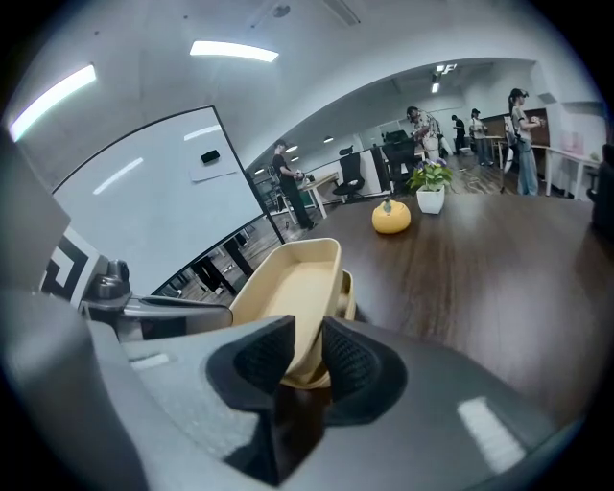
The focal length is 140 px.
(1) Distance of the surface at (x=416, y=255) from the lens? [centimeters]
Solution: 24cm
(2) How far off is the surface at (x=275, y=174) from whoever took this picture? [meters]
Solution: 2.17m
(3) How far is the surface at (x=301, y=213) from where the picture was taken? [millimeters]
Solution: 2539mm
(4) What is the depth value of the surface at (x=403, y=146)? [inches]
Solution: 64in
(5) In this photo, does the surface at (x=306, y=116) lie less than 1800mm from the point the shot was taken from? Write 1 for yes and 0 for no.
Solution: 0
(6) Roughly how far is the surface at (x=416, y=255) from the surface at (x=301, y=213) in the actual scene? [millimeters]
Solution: 2402mm
